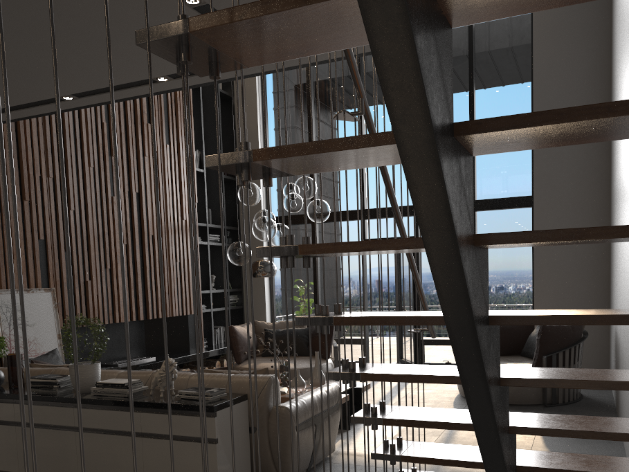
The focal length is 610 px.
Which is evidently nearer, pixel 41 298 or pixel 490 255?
pixel 41 298

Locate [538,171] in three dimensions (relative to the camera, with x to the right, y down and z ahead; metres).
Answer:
(3.08, -0.87, 8.50)

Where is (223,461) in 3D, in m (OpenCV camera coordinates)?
(-0.57, 1.41, 3.64)

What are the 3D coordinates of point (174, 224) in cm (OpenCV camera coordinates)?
(-194, -14, 852)

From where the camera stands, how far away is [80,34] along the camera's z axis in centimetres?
309

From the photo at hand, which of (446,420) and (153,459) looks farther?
(153,459)

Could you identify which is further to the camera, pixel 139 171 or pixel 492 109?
pixel 492 109

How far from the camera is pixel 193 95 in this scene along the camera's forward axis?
9.69m

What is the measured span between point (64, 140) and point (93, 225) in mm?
963

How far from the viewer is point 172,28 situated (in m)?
1.34

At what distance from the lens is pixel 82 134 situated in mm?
7110

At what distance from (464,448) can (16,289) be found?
16.4 ft

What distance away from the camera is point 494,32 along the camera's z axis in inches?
360

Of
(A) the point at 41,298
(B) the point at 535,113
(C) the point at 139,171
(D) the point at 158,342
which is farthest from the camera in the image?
(D) the point at 158,342

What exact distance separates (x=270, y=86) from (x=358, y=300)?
12.7 feet

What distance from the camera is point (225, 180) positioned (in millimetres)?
10333

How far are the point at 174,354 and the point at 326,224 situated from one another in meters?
3.29

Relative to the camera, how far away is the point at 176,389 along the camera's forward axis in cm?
421

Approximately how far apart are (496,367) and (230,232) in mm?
8816

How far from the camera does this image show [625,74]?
5.20 metres

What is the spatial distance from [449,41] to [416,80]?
10.6 inches

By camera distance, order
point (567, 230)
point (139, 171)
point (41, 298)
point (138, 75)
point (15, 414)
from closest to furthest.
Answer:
point (567, 230) → point (138, 75) → point (15, 414) → point (41, 298) → point (139, 171)

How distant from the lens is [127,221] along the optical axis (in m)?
7.63
